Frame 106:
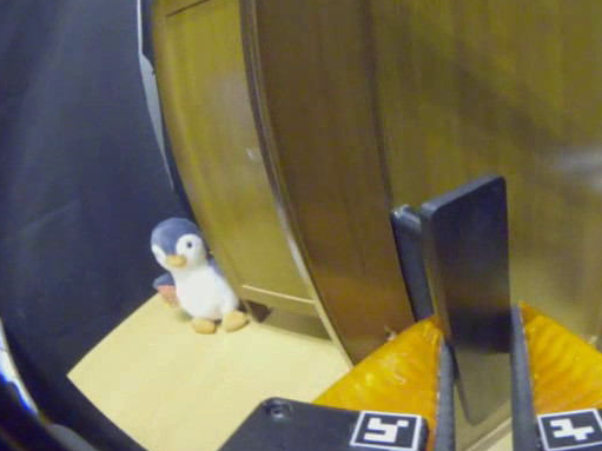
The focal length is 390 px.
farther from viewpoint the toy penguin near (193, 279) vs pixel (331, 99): the toy penguin near (193, 279)
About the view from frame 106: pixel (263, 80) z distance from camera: 10.9 centimeters
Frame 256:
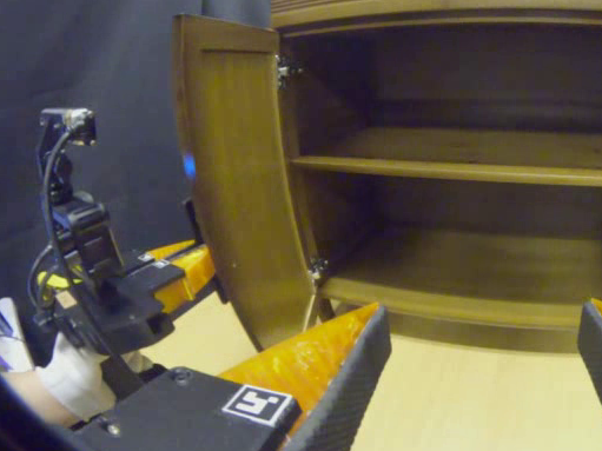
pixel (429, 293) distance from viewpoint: 65.7 centimeters
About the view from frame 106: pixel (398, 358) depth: 11.4 centimeters
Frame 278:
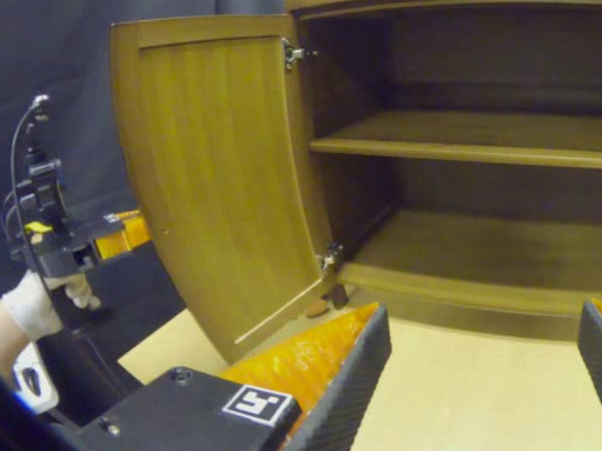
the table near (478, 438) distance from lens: 41.5 centimeters
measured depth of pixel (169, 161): 44.0 centimeters
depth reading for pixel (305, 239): 65.7 centimeters
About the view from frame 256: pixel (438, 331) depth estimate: 67.6 centimeters
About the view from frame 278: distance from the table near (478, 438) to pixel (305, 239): 44.9 centimeters
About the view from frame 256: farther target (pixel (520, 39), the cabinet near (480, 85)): the cabinet near (480, 85)
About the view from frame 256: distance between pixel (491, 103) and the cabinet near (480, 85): 5.3 centimeters
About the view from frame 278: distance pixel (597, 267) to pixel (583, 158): 33.5 centimeters
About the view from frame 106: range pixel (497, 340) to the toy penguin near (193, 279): 63.5 centimeters
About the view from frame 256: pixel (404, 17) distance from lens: 38.3 centimeters
